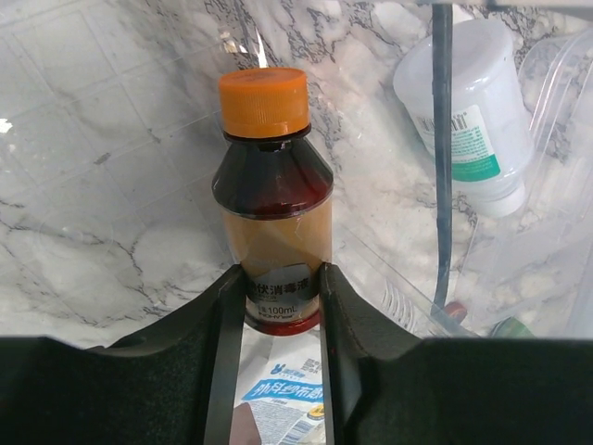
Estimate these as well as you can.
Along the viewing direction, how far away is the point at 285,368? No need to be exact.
21 centimetres.
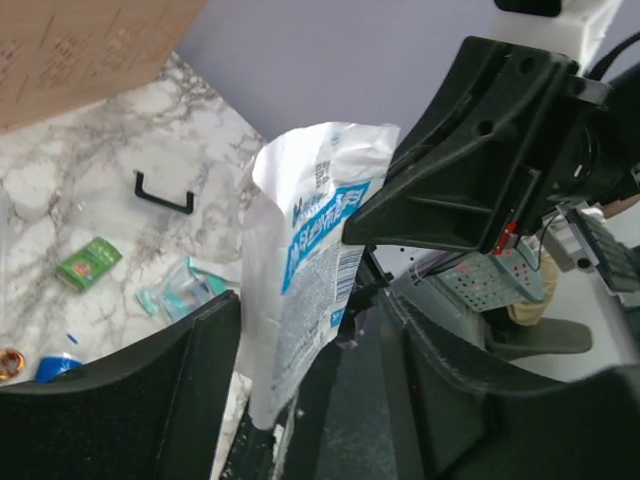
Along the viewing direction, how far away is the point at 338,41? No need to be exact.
70 centimetres.
